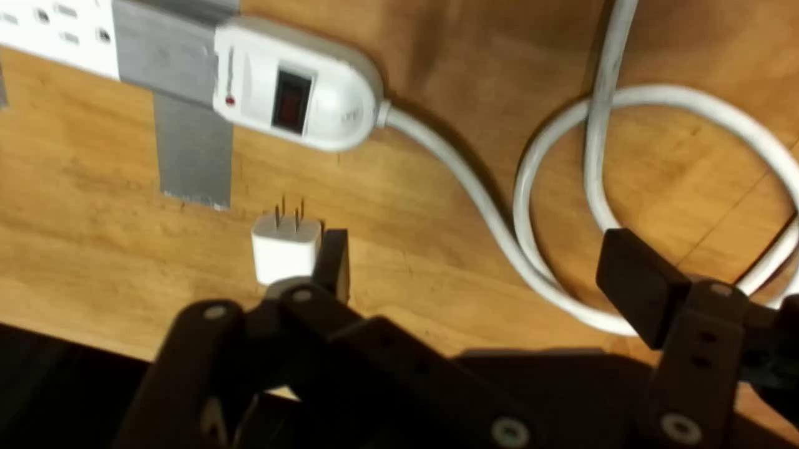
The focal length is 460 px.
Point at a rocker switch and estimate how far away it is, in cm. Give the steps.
Position in the image: (291, 103)
Endpoints: (284, 129), (295, 74)
Size in the image = sqrt((295 - 284)^2 + (129 - 74)^2) = 56 px
Actual size: about 2.8 cm
Distance from the camera = focal length * actual size / size in the image = 460 * 2.8 / 56 = 23.0 cm
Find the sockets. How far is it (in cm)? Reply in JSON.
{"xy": [69, 38], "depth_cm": 22.4}
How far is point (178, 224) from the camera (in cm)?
32.3
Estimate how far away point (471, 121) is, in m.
0.252
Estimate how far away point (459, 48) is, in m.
0.230
